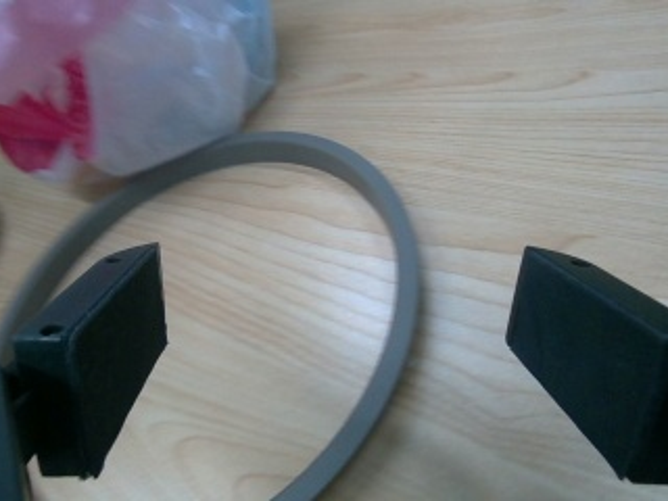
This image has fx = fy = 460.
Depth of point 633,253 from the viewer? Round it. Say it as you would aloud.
Six inches
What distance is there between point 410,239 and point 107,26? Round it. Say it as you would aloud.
Six inches
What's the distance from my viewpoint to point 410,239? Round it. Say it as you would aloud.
Seven inches
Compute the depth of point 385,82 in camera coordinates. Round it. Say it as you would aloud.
Eleven inches
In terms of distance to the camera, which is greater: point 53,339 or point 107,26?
Point 107,26
